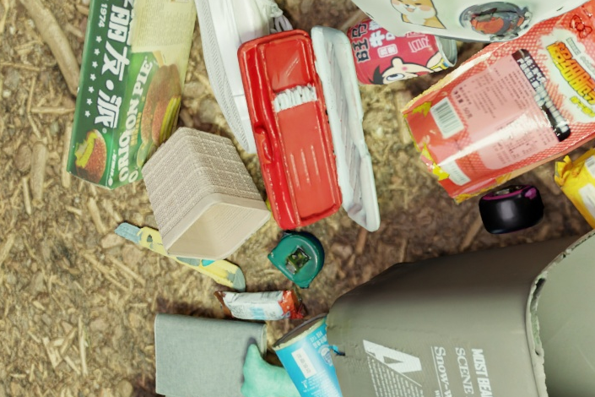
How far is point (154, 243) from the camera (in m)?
0.90
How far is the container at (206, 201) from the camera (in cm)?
81.8
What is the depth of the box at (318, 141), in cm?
74.5
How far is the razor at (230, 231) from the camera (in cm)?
85.4
